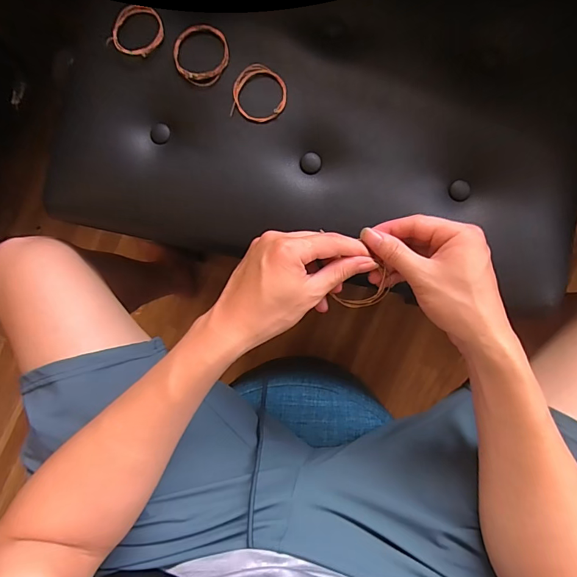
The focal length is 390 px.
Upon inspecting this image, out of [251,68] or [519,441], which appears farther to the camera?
[251,68]

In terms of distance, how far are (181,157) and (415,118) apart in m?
0.242

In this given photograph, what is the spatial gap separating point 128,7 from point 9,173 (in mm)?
703

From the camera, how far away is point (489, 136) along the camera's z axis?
39.6cm

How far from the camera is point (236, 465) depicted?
42.0 centimetres

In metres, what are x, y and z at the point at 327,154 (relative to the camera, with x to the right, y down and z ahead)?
(0.039, -0.135, 0.392)

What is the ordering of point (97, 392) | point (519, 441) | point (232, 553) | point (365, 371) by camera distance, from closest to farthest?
point (519, 441) → point (232, 553) → point (97, 392) → point (365, 371)

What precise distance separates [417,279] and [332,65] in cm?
23.7

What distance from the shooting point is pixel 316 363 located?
0.795m

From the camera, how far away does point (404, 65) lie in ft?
1.305

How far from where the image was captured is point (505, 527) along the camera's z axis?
1.041 feet

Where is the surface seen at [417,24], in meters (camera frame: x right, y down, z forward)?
(0.136, -0.277, 0.410)

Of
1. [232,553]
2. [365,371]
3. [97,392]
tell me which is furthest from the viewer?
[365,371]

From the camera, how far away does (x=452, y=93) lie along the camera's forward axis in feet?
1.307

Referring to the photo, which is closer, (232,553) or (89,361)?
(232,553)

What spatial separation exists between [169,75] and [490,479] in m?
0.484

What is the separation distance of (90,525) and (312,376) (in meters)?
0.531

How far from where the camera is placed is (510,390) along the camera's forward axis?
0.984 feet

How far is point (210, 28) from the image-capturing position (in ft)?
1.305

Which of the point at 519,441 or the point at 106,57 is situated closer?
the point at 519,441

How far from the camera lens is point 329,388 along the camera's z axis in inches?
20.76

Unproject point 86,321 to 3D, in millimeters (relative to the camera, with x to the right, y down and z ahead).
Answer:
(-208, 34, 400)

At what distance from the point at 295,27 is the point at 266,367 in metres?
0.597
